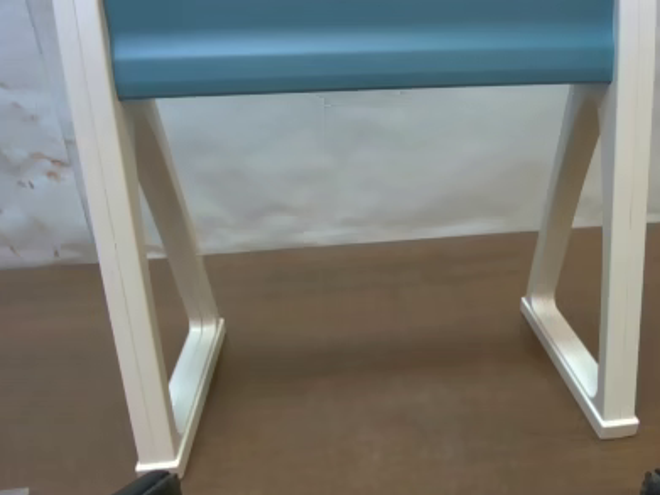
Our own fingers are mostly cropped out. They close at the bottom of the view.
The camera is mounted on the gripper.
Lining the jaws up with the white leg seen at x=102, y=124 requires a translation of 0.156 meters to the left and 0.025 meters up.
